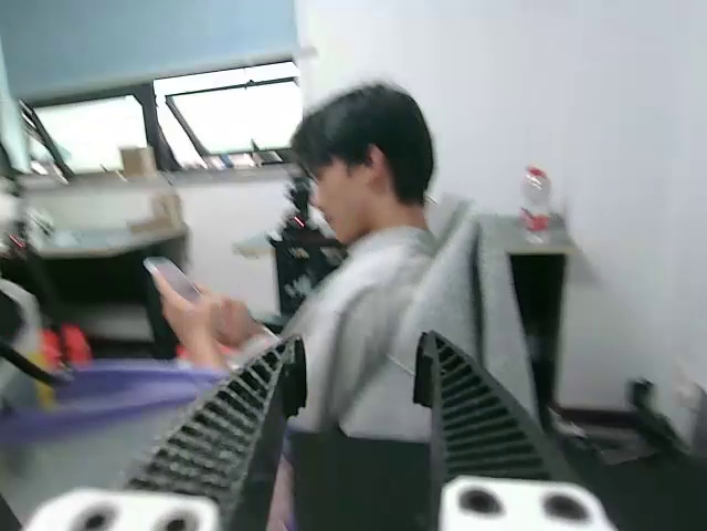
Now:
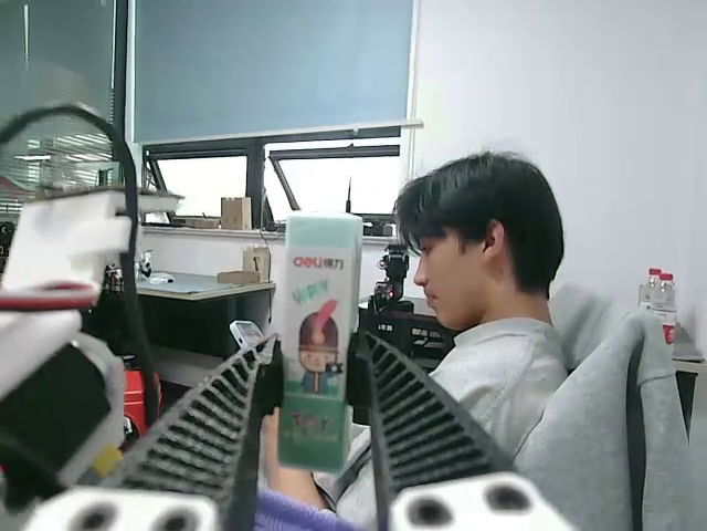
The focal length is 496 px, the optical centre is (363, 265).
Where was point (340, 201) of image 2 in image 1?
[245, 138]
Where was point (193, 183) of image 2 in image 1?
[83, 133]
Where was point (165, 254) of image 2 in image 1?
[67, 212]
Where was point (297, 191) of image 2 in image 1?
[198, 130]
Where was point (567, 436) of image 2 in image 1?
[429, 313]
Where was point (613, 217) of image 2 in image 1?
[498, 126]
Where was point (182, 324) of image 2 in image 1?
[100, 280]
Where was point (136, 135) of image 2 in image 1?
[9, 86]
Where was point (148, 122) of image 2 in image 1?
[19, 70]
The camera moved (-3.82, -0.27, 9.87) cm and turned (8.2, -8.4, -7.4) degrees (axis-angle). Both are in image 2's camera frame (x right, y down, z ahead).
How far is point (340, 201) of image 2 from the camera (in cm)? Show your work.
In image 1: (245, 138)
Lens distortion: small
With the camera's turn undone = (245, 138) rotated by (-8.2, 8.4, 7.4) degrees = (334, 204)
Parallax in x = 334 − 340 = -6 px, too small to triangulate
Estimated depth ≈ 239.1 cm
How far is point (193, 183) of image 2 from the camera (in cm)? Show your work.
In image 1: (83, 133)
Lens distortion: small
With the camera's turn undone = (83, 133) rotated by (-8.2, 8.4, 7.4) degrees = (191, 186)
Parallax in y = 186 − 183 = 3 px, too small to triangulate
Estimated depth ≈ 286.0 cm
